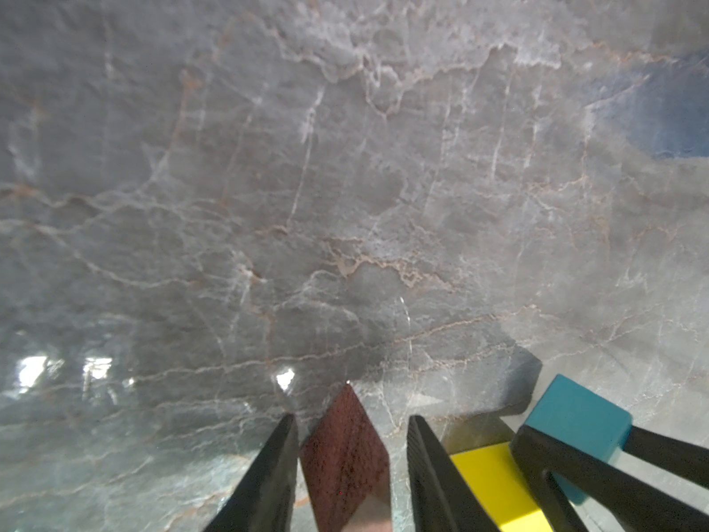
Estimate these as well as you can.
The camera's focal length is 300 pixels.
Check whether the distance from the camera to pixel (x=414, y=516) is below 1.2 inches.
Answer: Nope.
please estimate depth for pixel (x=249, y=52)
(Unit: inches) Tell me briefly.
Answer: Relative to the camera, pixel (x=249, y=52) sits at a depth of 2.4 inches.
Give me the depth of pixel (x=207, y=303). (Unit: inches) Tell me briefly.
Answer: The depth of pixel (x=207, y=303) is 2.9 inches.
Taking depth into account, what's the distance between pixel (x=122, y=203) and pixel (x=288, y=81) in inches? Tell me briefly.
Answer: The Euclidean distance from pixel (x=122, y=203) to pixel (x=288, y=81) measures 1.7 inches.
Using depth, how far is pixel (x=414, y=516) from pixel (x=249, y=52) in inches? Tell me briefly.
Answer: The distance from pixel (x=414, y=516) to pixel (x=249, y=52) is 3.9 inches.
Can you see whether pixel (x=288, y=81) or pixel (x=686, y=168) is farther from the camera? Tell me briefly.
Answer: Between pixel (x=288, y=81) and pixel (x=686, y=168), the greater distance from the camera belongs to pixel (x=686, y=168).
